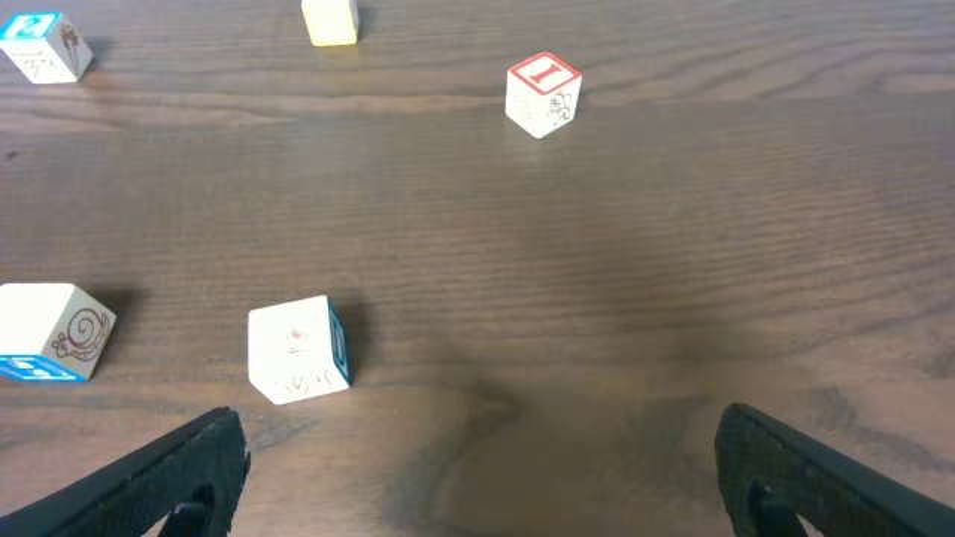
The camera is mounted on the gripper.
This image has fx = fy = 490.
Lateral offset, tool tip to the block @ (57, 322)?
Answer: left 15.8 centimeters
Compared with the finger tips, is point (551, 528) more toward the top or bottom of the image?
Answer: bottom
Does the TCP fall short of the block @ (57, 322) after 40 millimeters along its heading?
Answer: yes
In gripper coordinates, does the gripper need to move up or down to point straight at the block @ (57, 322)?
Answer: down
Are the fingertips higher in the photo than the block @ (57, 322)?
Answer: no
